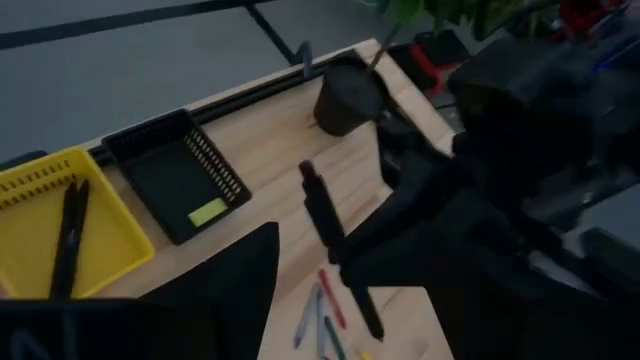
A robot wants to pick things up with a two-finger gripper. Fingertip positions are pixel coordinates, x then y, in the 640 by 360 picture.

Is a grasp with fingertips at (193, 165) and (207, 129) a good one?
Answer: Yes

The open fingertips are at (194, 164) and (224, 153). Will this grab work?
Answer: Yes

